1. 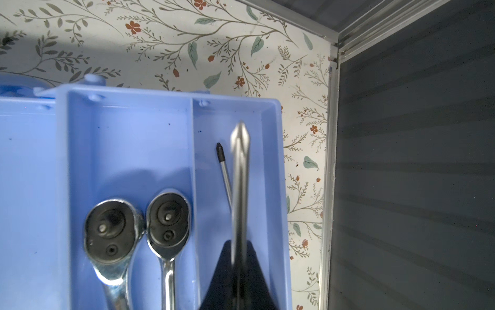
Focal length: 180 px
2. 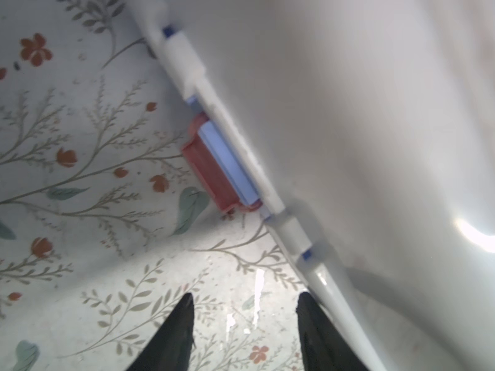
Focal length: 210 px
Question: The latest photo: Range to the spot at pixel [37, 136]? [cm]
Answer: 12.3 cm

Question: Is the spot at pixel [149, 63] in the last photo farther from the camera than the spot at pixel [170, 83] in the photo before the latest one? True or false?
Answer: false

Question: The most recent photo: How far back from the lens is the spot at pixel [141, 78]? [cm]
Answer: 13.3 cm

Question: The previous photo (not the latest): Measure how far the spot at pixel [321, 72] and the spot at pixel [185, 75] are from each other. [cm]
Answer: 23.0 cm

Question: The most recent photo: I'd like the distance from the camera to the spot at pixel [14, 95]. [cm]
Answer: 12.0 cm

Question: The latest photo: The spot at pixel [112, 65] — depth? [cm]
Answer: 13.0 cm

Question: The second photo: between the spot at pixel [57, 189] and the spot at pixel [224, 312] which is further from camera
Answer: the spot at pixel [224, 312]

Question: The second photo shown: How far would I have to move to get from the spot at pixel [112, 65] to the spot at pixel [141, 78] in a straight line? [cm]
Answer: 1.7 cm

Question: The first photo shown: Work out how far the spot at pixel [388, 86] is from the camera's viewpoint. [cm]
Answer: 30.2 cm

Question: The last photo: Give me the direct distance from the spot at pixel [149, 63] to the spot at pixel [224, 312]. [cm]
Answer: 16.6 cm

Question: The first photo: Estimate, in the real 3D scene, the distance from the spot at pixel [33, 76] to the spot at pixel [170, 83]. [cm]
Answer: 12.9 cm

